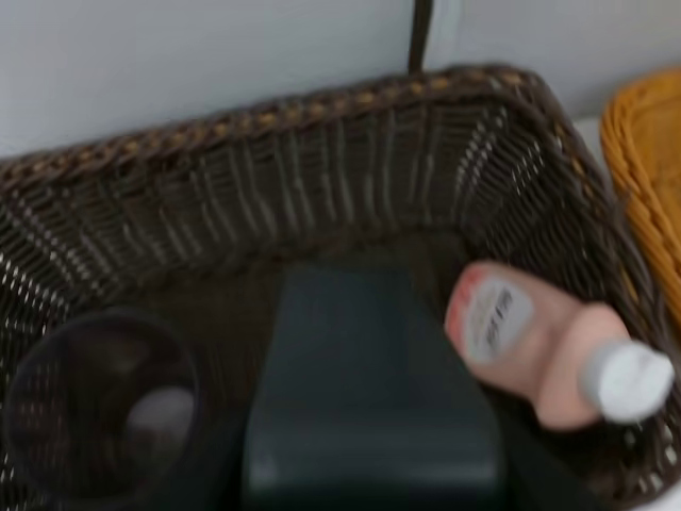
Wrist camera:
**How far back is the cup at pixel (101, 410) relative to the spot at pixel (555, 495), as seen by the camera?
A. 6.2 inches B. 9.1 inches**
B

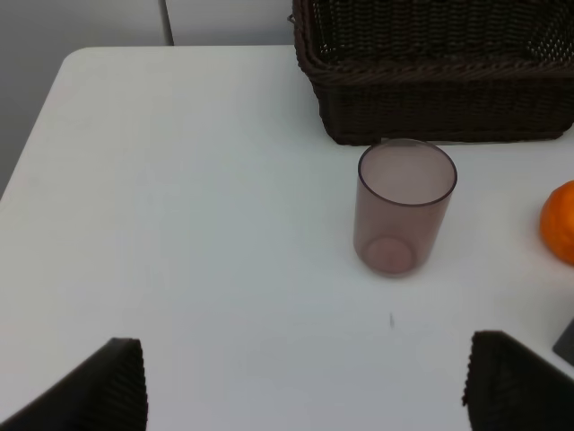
**How far back is the spot at pixel (18, 131) relative to the translucent pink cup at pixel (404, 206), as seen by the camera?
A. 28.2 inches B. 16.2 inches**
B

